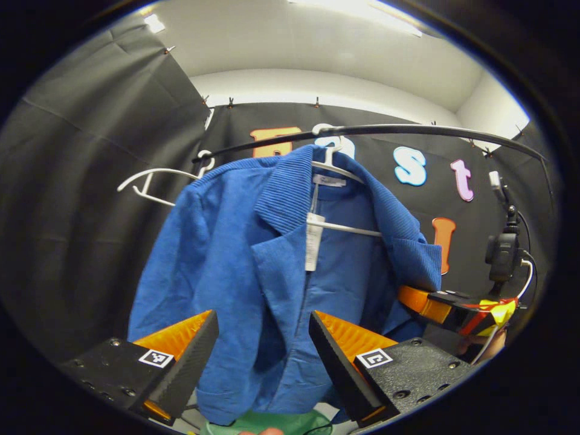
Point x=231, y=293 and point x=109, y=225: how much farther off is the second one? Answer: 24.4 centimetres.
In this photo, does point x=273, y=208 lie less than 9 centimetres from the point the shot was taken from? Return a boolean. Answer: False
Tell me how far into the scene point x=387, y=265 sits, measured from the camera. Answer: 23.8 centimetres.
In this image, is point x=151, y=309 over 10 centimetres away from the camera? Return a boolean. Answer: True
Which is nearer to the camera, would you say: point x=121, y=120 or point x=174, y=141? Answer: Point x=121, y=120.
